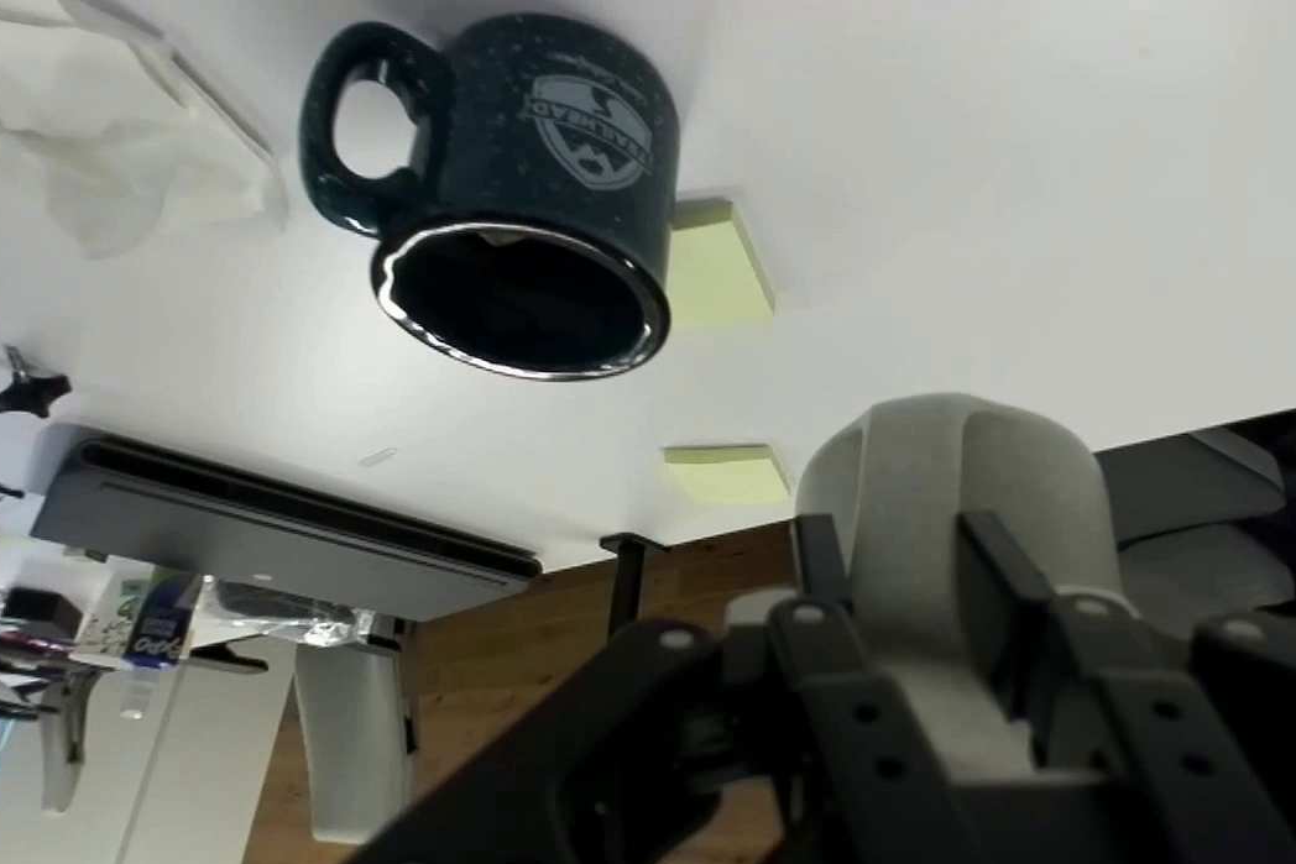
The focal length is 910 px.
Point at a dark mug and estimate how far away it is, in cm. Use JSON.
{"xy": [536, 148], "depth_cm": 28.4}
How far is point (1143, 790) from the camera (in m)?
0.086
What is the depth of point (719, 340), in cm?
50.6
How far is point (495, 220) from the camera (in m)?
0.274
